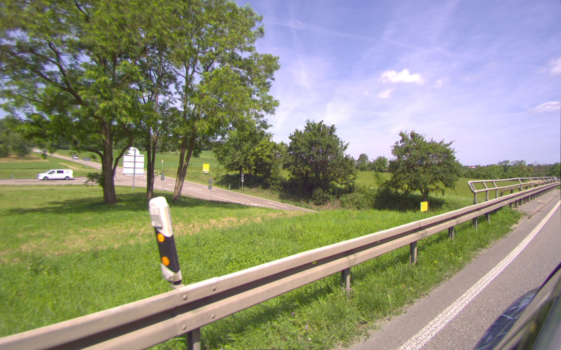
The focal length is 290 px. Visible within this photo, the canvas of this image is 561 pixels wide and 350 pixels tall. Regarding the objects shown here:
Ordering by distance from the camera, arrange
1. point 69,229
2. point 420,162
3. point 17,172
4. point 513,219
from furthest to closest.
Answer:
point 17,172, point 420,162, point 69,229, point 513,219

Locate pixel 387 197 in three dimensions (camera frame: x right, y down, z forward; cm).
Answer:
(1471, 326, 3874)

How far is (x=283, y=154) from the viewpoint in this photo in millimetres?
47153

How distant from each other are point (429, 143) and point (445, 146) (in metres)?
2.58

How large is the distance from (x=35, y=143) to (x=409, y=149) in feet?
111

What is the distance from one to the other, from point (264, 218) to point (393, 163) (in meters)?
25.0

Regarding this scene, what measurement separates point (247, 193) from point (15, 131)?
120 ft

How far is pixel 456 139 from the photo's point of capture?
32.4 meters

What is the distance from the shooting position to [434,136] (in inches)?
1252

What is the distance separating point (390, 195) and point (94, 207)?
33023 millimetres

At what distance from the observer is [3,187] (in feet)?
134

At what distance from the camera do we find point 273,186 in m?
50.0

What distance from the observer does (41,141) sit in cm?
1757

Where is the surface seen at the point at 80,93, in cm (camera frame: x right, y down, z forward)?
(-777, -298, 1147)

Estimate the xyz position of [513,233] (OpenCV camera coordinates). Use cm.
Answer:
(605, 153, 740)

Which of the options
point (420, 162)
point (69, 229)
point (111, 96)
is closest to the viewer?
point (69, 229)

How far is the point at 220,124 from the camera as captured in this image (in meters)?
16.4

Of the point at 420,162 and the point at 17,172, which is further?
the point at 17,172

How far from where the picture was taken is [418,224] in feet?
27.3

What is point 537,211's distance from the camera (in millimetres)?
11033

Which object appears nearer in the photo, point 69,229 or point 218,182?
point 69,229

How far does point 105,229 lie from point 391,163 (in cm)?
3030
